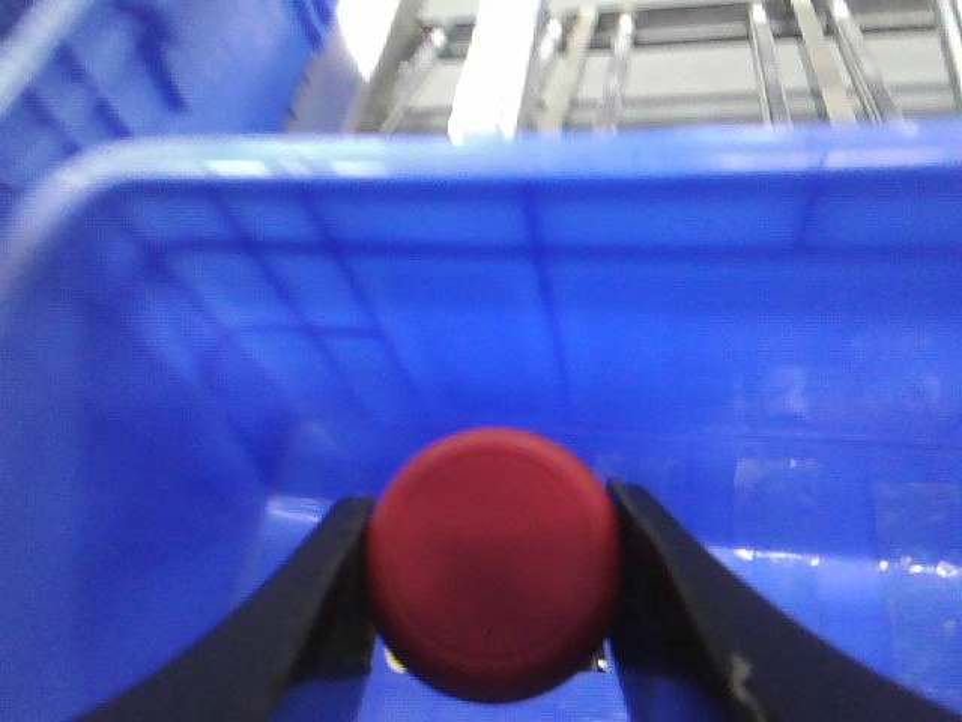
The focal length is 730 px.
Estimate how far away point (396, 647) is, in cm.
9.2
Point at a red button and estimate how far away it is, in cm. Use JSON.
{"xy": [496, 557], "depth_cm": 9.4}
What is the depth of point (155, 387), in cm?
24.3
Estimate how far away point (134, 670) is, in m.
0.238
